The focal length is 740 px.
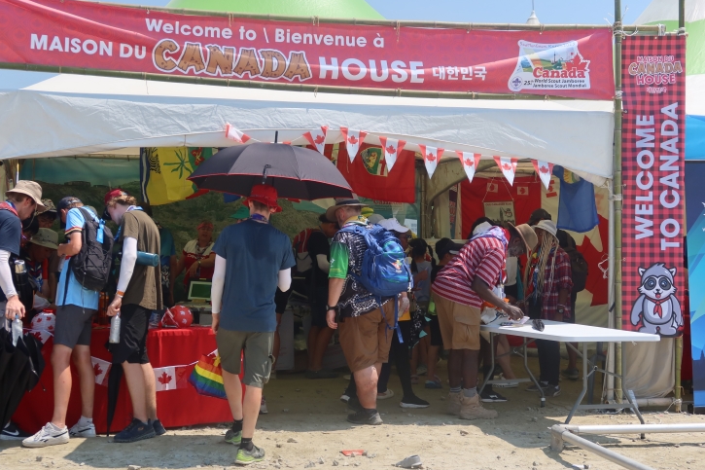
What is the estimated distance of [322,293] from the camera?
23.3ft

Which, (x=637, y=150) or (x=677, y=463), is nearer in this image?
(x=677, y=463)

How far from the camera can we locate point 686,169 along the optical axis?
20.0 ft

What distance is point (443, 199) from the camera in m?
9.26

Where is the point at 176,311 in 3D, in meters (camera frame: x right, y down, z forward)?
(-1.26, 0.55, 5.25)

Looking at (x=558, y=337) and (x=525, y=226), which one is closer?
(x=558, y=337)

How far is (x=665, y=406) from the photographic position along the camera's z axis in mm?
6122

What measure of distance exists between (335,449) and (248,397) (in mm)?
814

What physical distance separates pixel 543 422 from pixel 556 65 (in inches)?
112

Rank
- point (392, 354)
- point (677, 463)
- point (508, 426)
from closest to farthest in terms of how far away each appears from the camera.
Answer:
point (677, 463)
point (508, 426)
point (392, 354)

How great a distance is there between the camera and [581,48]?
6.09m

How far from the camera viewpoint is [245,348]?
14.5 ft

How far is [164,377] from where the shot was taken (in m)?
5.10

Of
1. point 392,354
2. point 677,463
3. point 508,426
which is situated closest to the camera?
point 677,463

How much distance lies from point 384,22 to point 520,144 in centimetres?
146

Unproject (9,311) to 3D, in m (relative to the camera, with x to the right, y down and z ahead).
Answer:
(-2.09, 0.47, 4.47)

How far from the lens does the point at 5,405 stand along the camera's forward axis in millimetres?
4681

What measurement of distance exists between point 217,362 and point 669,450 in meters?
3.05

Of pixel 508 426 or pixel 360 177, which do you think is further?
pixel 360 177

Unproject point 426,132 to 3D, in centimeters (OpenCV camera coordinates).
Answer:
(58, -80, 580)

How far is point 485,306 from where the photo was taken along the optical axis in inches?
233

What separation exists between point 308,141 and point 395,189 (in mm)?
2265

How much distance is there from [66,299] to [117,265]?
0.39m
